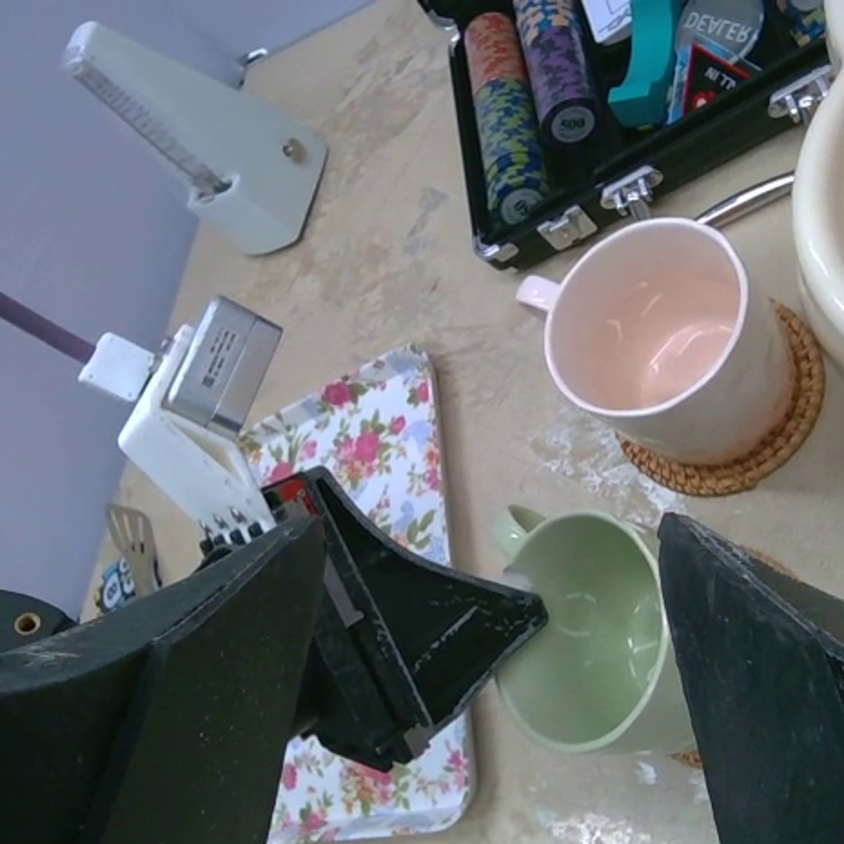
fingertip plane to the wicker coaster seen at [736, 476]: 0.12 meters.
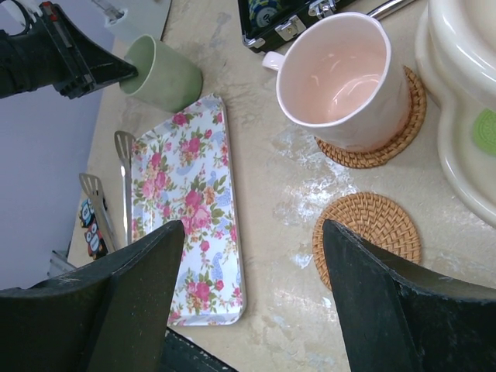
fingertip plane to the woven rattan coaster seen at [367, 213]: 0.08 meters.
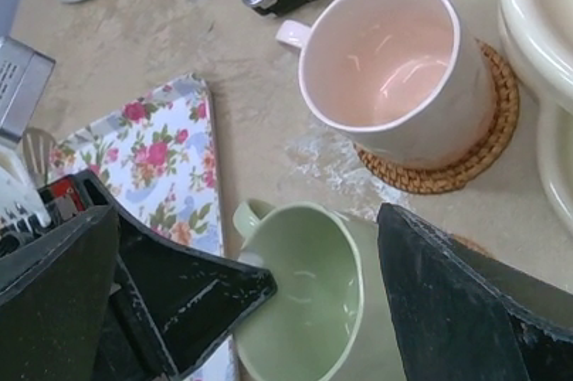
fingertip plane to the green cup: 0.03 meters.
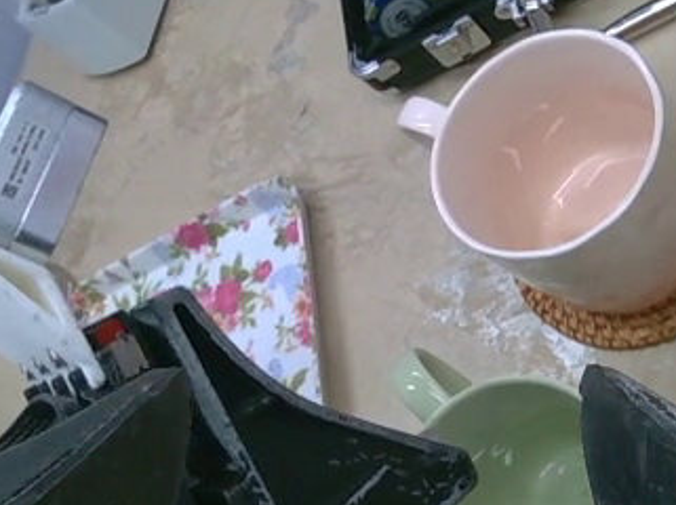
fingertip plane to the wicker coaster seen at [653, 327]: 0.12 meters.
